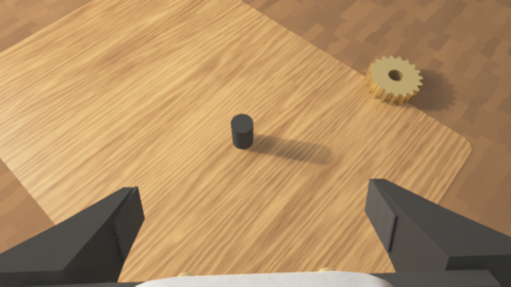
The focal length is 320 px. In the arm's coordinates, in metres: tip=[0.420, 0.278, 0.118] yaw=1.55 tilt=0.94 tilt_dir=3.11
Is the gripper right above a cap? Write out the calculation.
Cap: at (242, 131)
Going straight down, the gripper lands at: (253, 243)
Error right in the image ~ -0.007 m
Error up in the image ~ 0.075 m
Image right, in the arm's axes = (cos(yaw), sin(yaw)) = (cos(1.55), sin(1.55)) = (0.021, 1.000)
Image up, in the arm's axes = (-sin(yaw), cos(yaw)) = (-1.000, 0.021)
Move = error right * image right + error up * image up = -0.007 * (0.021, 1.000) + 0.075 * (-1.000, 0.021) = (-0.075, -0.005) m
Target = tip + move = (0.420, 0.278) + (-0.075, -0.005) = (0.345, 0.273) m
Length of the move = sqrt((-0.075)**2 + (-0.005)**2) = 0.075 m
Lined up (within 0.02 m)? 0.075 >= 0.02, so no
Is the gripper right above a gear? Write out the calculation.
Gear: at (390, 87)
Going straight down, the gripper lands at: (253, 243)
Error right in the image ~ 0.119 m
Error up in the image ~ 0.125 m
Image right, in the arm's axes = (cos(yaw), sin(yaw)) = (cos(1.55), sin(1.55)) = (0.021, 1.000)
Image up, in the arm's axes = (-sin(yaw), cos(yaw)) = (-1.000, 0.021)
Move = error right * image right + error up * image up = 0.119 * (0.021, 1.000) + 0.125 * (-1.000, 0.021) = (-0.123, 0.122) m
Target = tip + move = (0.420, 0.278) + (-0.123, 0.122) = (0.297, 0.400) m
Length of the move = sqrt((-0.123)**2 + 0.122**2) = 0.173 m
Lined up (within 0.02 m)? 0.173 >= 0.02, so no
